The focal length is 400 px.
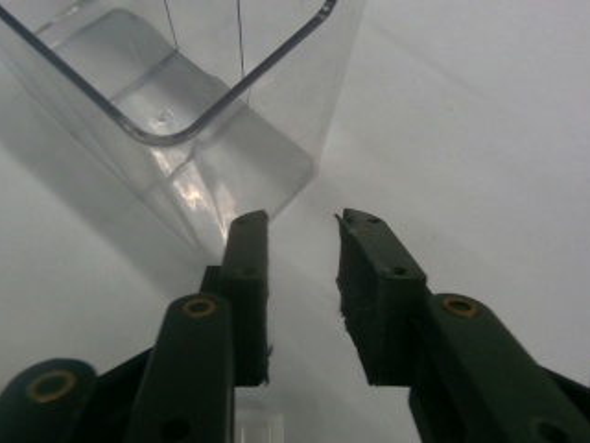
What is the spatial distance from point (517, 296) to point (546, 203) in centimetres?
4.1

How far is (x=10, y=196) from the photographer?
146mm

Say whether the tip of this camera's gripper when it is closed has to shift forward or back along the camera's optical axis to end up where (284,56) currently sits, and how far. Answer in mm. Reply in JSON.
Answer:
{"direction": "back", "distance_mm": 41}

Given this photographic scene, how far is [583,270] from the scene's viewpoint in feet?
0.50

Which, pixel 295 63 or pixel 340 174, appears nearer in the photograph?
pixel 295 63

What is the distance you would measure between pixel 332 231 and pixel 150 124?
8.7 centimetres

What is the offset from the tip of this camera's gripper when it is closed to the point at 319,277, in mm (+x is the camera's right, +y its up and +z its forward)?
(7, -12, 31)

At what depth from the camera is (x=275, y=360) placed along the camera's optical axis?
0.437 feet

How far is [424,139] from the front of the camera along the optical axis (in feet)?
0.55

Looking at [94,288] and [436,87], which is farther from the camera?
[436,87]

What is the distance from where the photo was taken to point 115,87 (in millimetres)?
167

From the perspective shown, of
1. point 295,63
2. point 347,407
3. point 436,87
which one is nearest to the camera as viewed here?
point 295,63

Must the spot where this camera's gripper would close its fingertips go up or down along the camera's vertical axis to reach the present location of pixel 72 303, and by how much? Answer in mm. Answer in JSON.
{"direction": "down", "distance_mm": 20}

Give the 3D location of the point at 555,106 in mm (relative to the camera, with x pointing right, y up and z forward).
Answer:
(111, 49, 178)

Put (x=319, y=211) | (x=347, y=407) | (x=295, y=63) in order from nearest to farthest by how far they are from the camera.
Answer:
(x=295, y=63)
(x=347, y=407)
(x=319, y=211)

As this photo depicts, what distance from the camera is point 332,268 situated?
14.6cm

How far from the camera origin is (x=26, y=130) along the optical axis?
0.16 metres

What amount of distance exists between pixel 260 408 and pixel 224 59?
14.0 centimetres

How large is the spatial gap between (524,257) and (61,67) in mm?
157

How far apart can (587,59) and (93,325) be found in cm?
23.4

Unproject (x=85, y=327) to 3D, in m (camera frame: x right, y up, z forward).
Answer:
(-0.072, -0.036, 0.132)

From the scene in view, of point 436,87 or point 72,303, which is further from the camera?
point 436,87

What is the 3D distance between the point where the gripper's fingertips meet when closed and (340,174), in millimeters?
56

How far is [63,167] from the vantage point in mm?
152

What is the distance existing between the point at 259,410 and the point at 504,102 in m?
0.16

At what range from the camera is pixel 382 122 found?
168 mm

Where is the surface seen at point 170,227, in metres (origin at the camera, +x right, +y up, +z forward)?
(-0.046, -0.002, 0.146)
